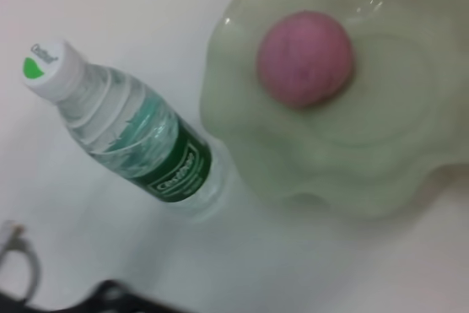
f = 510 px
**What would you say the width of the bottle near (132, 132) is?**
To grasp the bottle near (132, 132), the gripper must open about 5.8 centimeters.

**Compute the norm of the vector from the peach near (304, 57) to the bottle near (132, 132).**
As the crow flies, the peach near (304, 57) to the bottle near (132, 132) is 12.8 centimeters.

